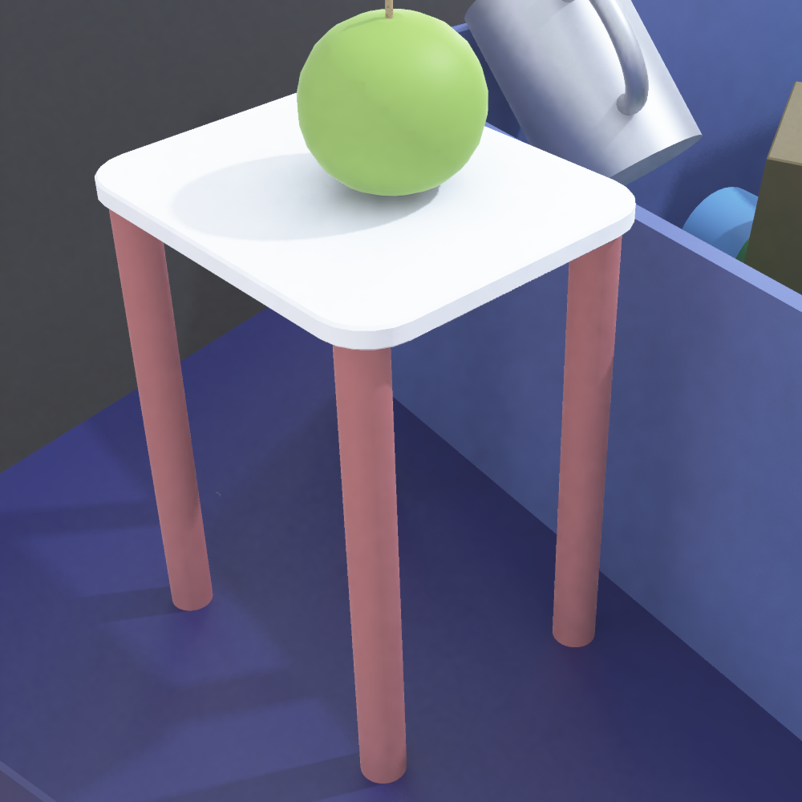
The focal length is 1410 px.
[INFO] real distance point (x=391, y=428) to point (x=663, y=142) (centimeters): 25.3
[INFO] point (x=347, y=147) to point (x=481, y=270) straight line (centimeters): 5.8
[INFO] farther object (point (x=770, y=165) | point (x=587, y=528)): point (x=770, y=165)
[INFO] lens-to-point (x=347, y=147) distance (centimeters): 43.5
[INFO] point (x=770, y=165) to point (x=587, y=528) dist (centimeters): 19.8
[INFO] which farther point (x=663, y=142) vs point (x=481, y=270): point (x=663, y=142)
